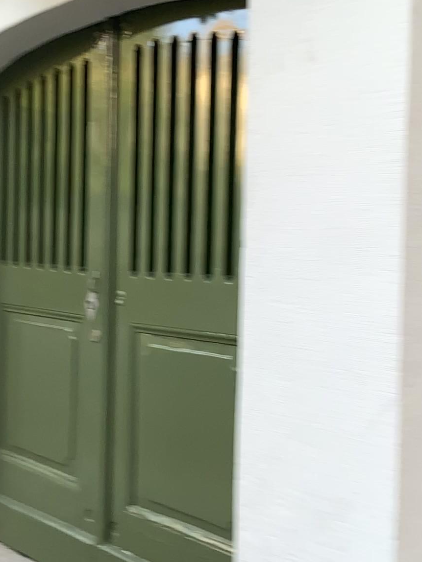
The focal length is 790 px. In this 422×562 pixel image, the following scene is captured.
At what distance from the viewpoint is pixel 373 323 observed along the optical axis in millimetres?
1630

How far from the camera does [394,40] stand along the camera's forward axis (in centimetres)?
158

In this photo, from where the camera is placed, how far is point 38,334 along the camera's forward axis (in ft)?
9.72

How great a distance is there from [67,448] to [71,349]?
0.36 metres

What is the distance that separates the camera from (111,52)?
8.52 ft

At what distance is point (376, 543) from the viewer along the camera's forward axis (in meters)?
1.62

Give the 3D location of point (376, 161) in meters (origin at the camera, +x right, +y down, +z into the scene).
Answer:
(0.34, -0.24, 1.62)

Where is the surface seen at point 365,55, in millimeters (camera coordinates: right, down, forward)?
(321, -469, 1634)

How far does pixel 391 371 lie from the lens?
1.59 m

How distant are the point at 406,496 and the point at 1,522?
6.62 feet

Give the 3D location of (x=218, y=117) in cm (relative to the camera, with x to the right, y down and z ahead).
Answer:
(2, -47, 225)

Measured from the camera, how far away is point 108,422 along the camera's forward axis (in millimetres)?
2635

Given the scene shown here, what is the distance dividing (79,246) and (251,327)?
1.07m

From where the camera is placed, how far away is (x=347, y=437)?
5.50ft

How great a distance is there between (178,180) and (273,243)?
2.10 feet

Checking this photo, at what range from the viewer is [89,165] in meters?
2.70
